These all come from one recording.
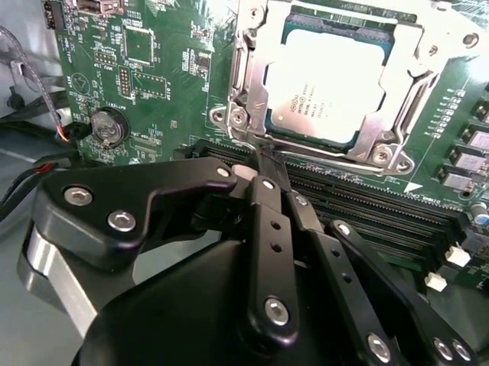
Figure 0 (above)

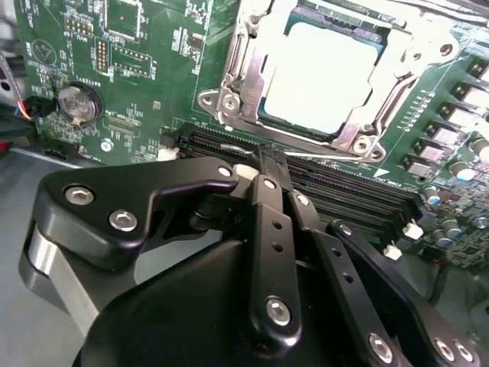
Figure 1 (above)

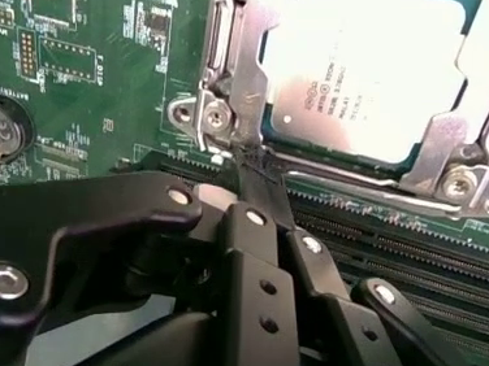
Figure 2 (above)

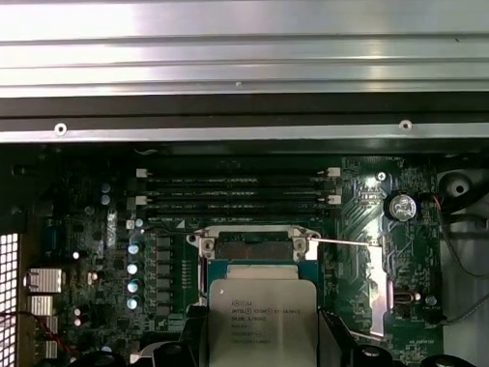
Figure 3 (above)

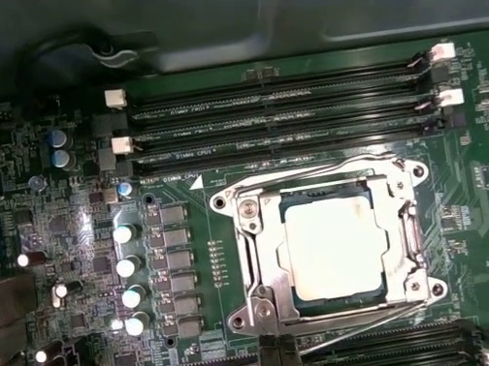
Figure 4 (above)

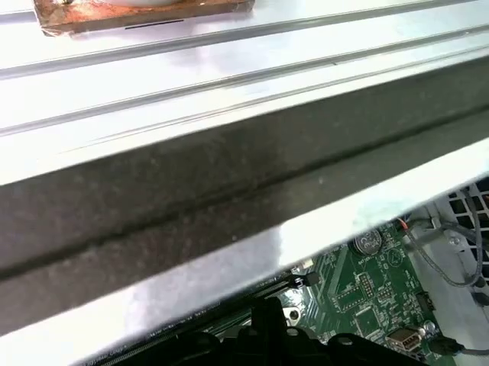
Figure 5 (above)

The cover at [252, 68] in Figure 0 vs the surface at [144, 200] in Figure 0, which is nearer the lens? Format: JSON {"estimate": "surface at [144, 200] in Figure 0"}
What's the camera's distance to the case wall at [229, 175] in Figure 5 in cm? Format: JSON {"estimate_cm": 3.4}
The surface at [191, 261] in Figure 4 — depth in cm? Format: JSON {"estimate_cm": 17.3}
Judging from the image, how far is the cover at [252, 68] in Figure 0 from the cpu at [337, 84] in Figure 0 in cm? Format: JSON {"estimate_cm": 3.7}
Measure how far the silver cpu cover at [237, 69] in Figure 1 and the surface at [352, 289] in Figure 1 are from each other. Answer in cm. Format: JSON {"estimate_cm": 10.4}
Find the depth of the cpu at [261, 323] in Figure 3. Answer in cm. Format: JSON {"estimate_cm": 15.1}
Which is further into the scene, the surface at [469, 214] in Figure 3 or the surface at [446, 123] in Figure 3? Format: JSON {"estimate": "surface at [469, 214] in Figure 3"}
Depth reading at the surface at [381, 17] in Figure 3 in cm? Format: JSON {"estimate_cm": 32.1}
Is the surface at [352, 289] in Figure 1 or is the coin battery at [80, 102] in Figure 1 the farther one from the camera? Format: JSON {"estimate": "coin battery at [80, 102] in Figure 1"}
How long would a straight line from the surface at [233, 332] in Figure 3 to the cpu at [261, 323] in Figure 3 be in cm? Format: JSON {"estimate_cm": 1.2}
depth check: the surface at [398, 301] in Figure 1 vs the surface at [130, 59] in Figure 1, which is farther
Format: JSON {"estimate": "surface at [130, 59] in Figure 1"}
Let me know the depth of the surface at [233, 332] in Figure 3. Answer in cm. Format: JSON {"estimate_cm": 15.1}
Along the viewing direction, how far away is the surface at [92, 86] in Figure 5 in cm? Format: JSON {"estimate_cm": 20.2}
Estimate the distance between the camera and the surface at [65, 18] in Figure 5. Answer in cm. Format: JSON {"estimate_cm": 20.0}
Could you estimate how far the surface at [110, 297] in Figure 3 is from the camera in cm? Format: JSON {"estimate_cm": 29.6}
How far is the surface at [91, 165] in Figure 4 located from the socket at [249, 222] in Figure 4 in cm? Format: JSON {"estimate_cm": 7.8}
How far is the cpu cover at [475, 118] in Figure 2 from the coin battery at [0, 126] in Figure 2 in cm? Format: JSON {"estimate_cm": 14.9}
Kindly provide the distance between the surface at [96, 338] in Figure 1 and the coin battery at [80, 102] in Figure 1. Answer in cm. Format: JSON {"estimate_cm": 14.0}
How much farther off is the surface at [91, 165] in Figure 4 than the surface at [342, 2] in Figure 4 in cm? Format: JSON {"estimate_cm": 3.3}
